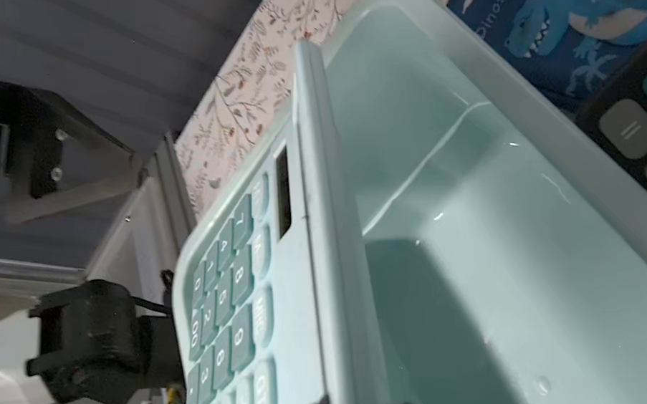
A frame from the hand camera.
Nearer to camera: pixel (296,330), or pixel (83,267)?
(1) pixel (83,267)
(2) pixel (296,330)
2

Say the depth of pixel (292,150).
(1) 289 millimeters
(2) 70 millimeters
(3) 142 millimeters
3

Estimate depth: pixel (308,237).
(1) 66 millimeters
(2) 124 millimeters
2

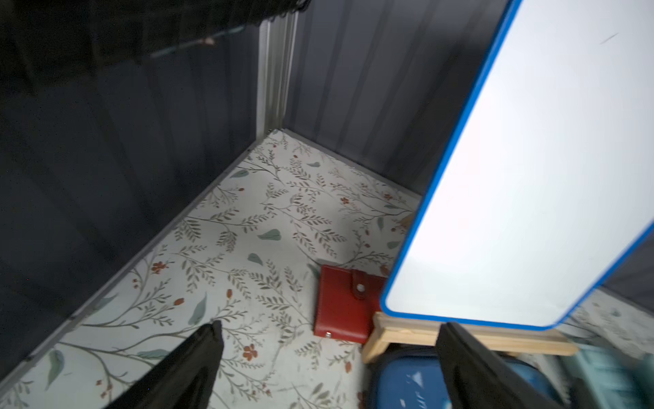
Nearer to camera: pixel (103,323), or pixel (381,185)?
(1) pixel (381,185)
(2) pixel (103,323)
2

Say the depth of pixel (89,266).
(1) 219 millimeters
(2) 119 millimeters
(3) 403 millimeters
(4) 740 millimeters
1

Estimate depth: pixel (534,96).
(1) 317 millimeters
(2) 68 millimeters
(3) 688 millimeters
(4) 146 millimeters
4

